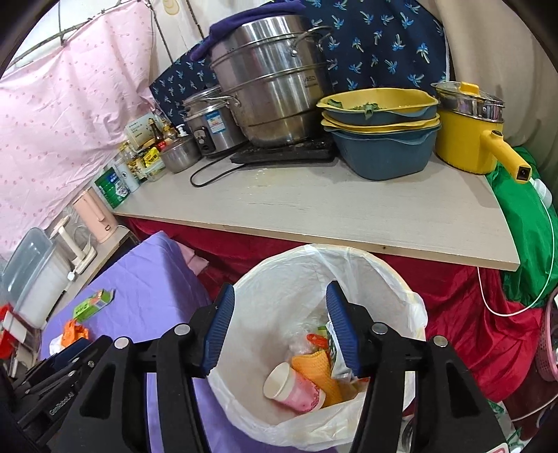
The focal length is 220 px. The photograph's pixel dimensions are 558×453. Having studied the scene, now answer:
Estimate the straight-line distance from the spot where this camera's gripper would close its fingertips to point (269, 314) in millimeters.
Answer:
231

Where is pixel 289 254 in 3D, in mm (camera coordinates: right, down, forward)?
(13, 28, 302)

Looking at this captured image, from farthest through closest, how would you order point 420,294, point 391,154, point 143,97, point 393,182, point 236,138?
point 143,97 > point 236,138 > point 420,294 > point 393,182 > point 391,154

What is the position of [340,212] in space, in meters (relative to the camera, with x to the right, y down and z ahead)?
(0.092, -0.034, 0.322)

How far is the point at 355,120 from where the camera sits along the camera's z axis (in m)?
0.276

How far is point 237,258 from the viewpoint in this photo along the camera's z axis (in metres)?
0.545

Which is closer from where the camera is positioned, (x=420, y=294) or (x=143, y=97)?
(x=420, y=294)

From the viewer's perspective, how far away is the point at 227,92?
0.410 metres

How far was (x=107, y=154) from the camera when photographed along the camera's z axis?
2.751ft

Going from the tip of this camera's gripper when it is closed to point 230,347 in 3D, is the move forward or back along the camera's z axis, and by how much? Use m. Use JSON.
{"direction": "forward", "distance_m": 0.117}

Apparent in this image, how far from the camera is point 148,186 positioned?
83.7cm

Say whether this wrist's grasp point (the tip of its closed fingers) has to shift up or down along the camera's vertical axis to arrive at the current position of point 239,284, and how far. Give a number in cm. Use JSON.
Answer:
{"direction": "down", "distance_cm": 3.2}

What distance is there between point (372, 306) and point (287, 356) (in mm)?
187

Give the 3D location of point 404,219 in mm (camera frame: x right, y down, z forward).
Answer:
(175, -21, 270)

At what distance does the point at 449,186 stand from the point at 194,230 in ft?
2.130

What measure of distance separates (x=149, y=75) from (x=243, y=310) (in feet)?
4.647

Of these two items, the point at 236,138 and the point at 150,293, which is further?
the point at 236,138

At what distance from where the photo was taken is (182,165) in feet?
2.569

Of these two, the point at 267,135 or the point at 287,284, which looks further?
the point at 267,135

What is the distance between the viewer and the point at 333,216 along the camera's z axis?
12.57 inches

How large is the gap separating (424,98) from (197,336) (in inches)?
18.77

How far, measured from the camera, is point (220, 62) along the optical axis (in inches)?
13.91

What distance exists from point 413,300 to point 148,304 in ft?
1.405

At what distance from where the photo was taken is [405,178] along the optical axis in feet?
1.104

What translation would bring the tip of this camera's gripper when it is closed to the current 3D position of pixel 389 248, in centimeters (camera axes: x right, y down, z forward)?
(13.6, -1.9, 11.9)

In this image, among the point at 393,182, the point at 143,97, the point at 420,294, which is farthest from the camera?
the point at 143,97

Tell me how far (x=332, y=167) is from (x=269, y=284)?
280 mm
